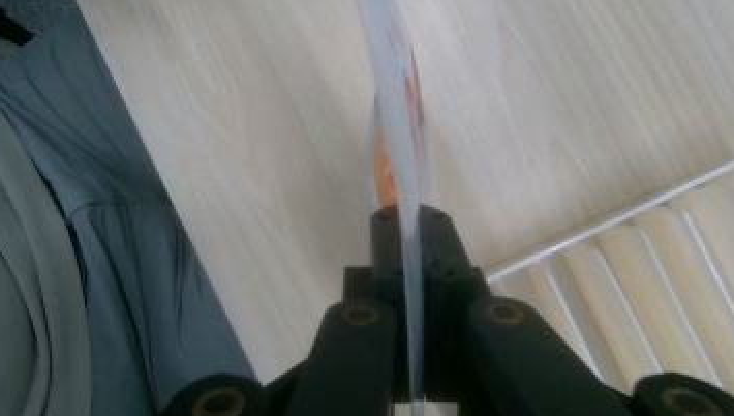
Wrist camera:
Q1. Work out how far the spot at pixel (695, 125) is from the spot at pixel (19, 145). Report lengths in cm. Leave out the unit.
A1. 51.1

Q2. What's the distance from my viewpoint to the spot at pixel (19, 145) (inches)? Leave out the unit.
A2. 14.7

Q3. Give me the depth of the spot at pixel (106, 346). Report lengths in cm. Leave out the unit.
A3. 35.4

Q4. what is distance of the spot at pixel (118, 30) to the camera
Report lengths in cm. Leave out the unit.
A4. 32.3

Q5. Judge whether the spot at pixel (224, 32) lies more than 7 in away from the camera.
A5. yes

